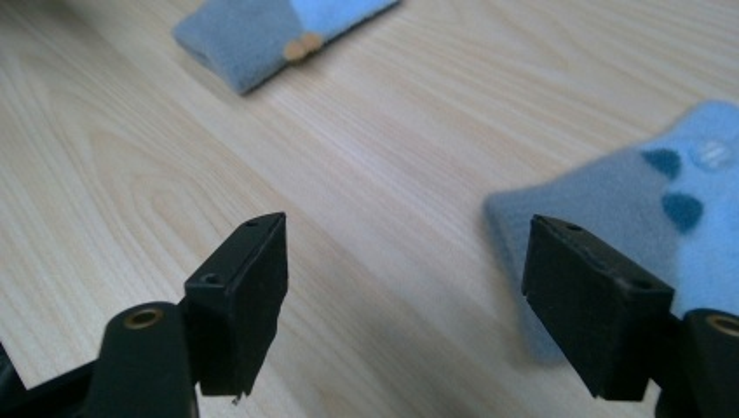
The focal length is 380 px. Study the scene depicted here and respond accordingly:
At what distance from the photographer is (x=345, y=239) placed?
14.2 cm

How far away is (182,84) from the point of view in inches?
7.39

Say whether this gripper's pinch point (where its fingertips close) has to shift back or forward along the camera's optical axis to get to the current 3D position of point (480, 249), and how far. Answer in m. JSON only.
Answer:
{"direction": "forward", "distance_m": 0.024}

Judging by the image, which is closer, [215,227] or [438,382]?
[438,382]

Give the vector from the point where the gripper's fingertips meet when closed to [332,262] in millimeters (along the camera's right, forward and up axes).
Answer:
(-22, 26, -13)

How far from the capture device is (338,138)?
0.539 feet

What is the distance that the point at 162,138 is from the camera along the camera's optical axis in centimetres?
17.2

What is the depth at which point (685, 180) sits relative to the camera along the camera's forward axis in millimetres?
127

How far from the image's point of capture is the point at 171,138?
0.564 ft

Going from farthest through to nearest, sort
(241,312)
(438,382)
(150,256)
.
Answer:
1. (150,256)
2. (438,382)
3. (241,312)

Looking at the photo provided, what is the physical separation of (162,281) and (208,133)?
6.9cm

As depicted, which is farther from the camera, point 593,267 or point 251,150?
point 251,150

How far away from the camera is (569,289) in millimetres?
78

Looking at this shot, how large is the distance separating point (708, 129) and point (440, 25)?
123mm

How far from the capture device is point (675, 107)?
15.8 cm

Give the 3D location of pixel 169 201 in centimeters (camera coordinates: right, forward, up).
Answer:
(-8.2, 15.6, 0.3)

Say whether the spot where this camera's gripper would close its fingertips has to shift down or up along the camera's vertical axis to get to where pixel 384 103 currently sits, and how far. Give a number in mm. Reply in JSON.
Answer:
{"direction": "up", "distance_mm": 54}

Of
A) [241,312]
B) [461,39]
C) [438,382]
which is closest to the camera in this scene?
[241,312]

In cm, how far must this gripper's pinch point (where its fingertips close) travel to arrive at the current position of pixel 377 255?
2.9

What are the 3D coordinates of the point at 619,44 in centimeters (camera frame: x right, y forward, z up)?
(11.8, 17.7, 7.7)

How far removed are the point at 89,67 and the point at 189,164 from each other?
96mm

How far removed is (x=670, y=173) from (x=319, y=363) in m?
0.13

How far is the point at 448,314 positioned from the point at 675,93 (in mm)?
139

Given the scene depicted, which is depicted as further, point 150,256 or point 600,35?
point 600,35

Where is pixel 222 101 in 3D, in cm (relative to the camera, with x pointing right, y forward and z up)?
(-7.0, 18.0, 5.1)

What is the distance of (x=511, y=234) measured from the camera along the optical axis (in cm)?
12.9

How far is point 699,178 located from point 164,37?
25.2 centimetres
